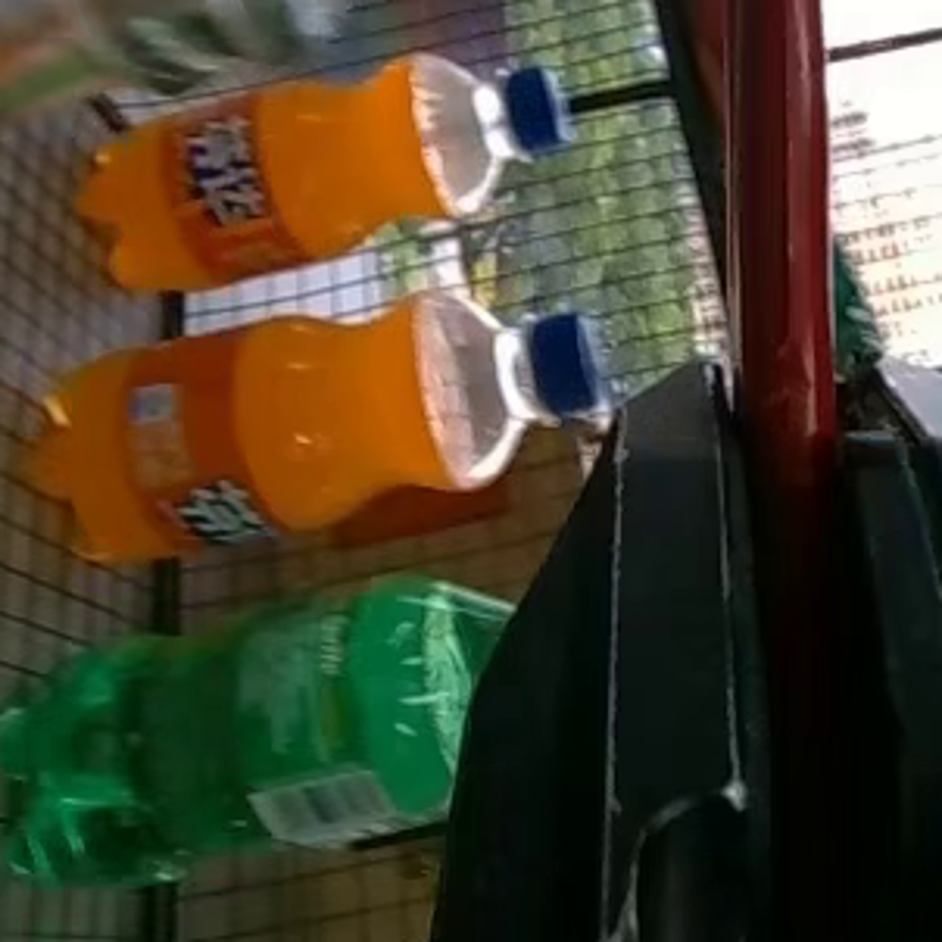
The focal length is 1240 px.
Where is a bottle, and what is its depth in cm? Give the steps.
Location: (266, 179)
Endpoints: (101, 229), (562, 97)
Size in the image = √((562 - 101)² + (229 - 97)²) = 480 px
Actual size ≈ 15.3 cm
Depth = focal length × actual size / size in the image = 1240 × 15.3 / 480 = 39.5 cm
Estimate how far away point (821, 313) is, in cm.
7.9
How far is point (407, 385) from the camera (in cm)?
33.0
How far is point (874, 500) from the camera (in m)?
0.07
